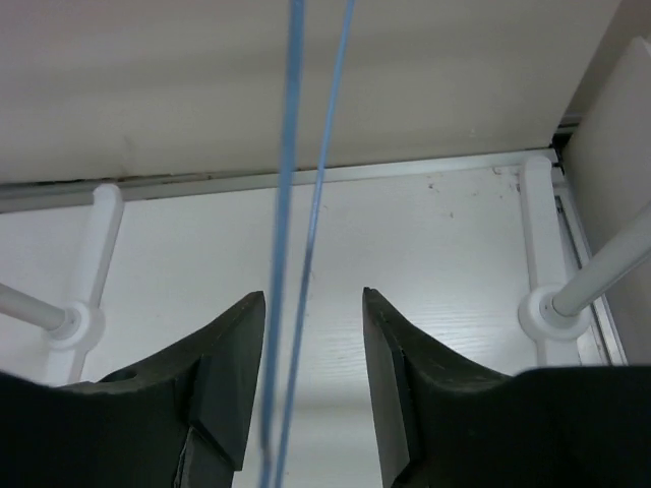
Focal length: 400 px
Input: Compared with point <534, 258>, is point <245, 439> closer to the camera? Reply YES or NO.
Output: YES.
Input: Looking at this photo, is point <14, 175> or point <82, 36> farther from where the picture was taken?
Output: Point <14, 175>.
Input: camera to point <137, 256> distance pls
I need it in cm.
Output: Approx. 50.0 cm.
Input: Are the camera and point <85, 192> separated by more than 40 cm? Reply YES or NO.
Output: YES.
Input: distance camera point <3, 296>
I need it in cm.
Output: Approx. 34.8 cm.
